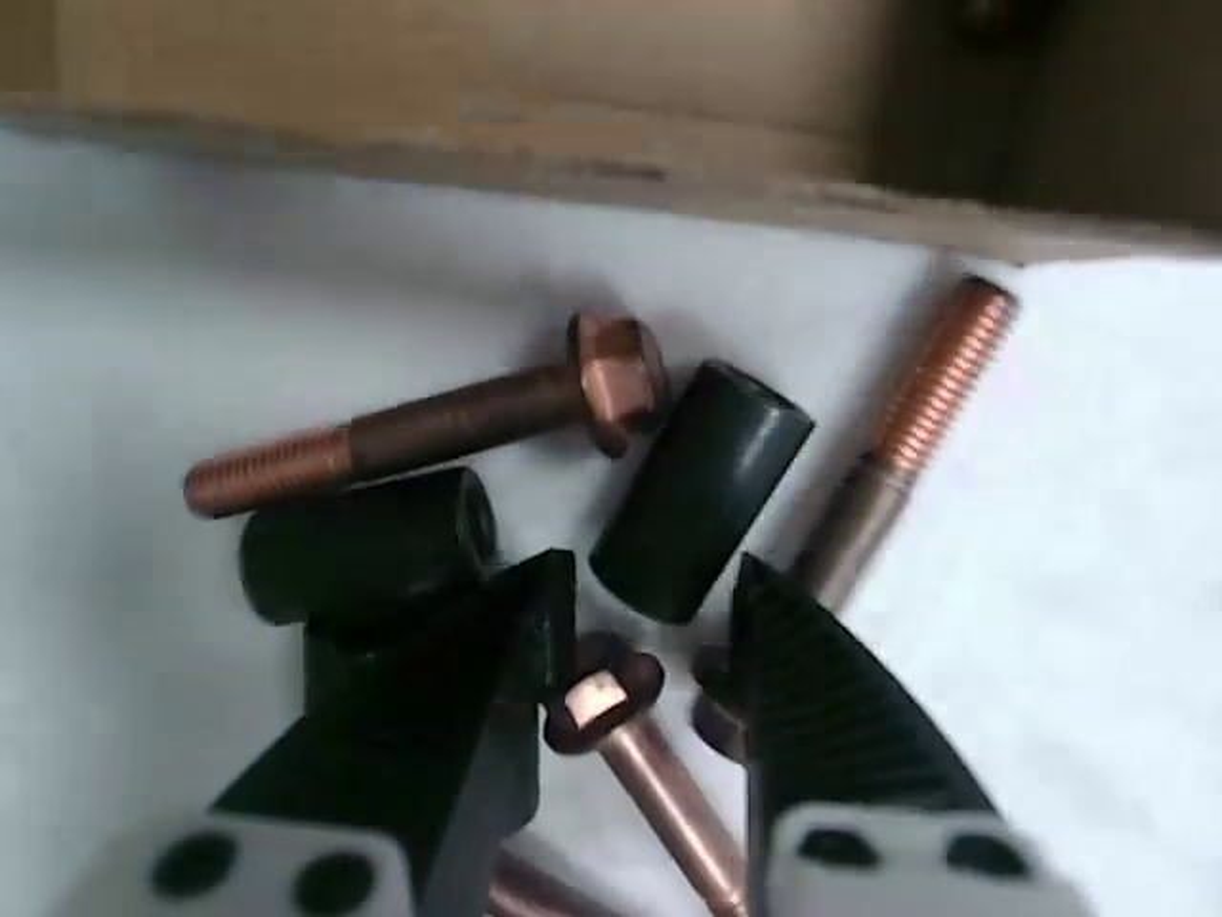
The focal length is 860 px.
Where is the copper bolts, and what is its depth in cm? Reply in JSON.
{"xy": [411, 430], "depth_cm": 13.4}
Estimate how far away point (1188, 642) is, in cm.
13.4
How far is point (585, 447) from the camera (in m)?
0.139
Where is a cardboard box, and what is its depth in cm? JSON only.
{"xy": [461, 79], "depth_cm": 12.6}
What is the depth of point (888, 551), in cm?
13.4
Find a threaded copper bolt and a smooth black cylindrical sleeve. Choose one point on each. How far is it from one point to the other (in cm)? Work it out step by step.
Threaded copper bolt: pixel (608, 702), depth ≈ 13.1 cm
Smooth black cylindrical sleeve: pixel (697, 488), depth ≈ 12.2 cm
Offset across the image ≈ 3.5 cm
Depth offset = 13.1 − 12.2 = 0.9 cm
Straight-line distance = √(offset across the image² + depth offset²) = √(3.5² + 0.9²) = 3.6 cm
